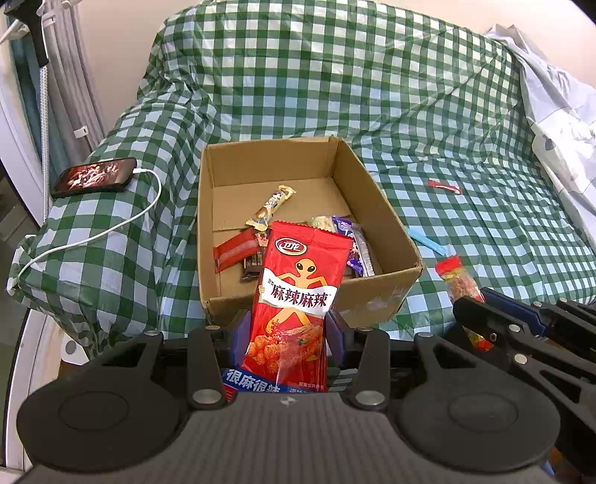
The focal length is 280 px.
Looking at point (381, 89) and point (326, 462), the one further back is point (381, 89).
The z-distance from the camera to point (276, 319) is 15.8 centimetres.
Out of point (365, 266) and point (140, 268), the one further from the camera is point (365, 266).
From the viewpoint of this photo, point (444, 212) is 58.8 centimetres away.
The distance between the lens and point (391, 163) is 69.8 centimetres.
